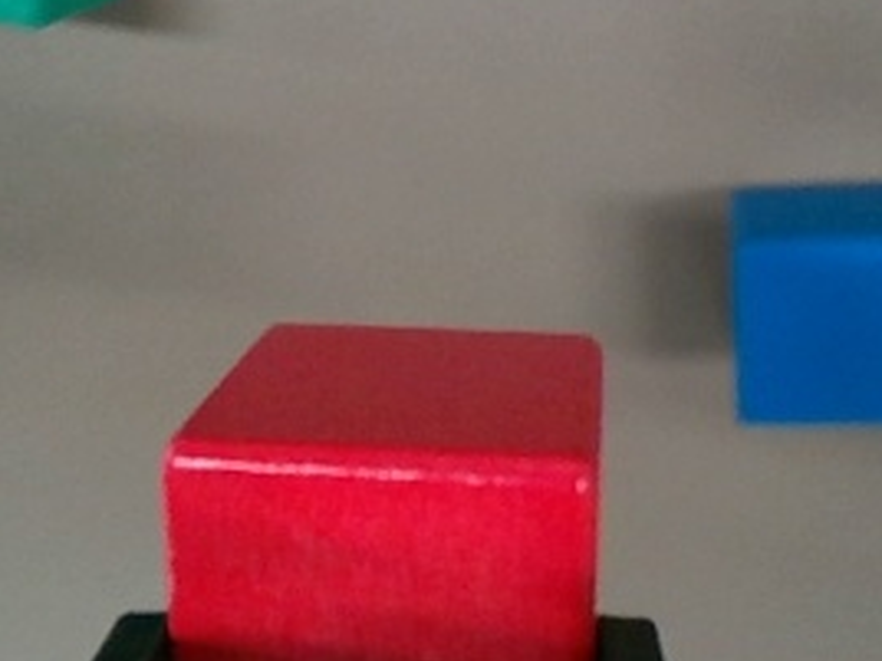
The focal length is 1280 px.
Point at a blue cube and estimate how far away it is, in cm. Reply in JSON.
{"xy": [840, 300], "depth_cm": 30.8}
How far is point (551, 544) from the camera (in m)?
0.144
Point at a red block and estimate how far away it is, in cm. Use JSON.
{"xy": [383, 567], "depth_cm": 14.7}
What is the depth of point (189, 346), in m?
0.396
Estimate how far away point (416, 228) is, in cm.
37.1
